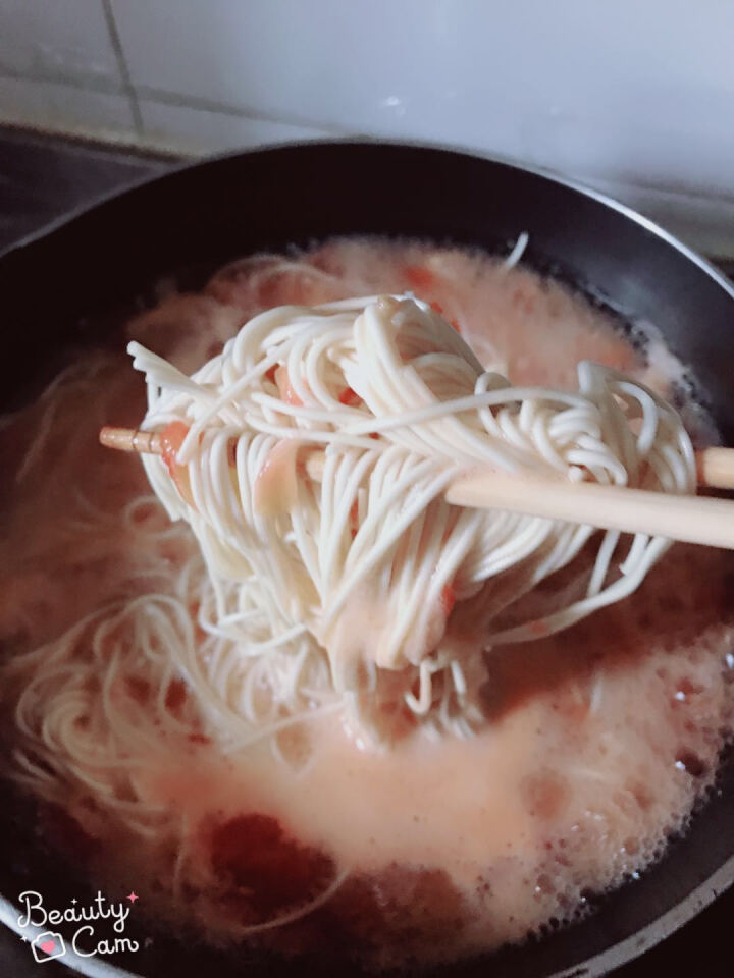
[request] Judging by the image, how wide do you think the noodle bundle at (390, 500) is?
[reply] about 12.5 cm
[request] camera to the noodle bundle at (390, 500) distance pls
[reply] about 32.5 cm
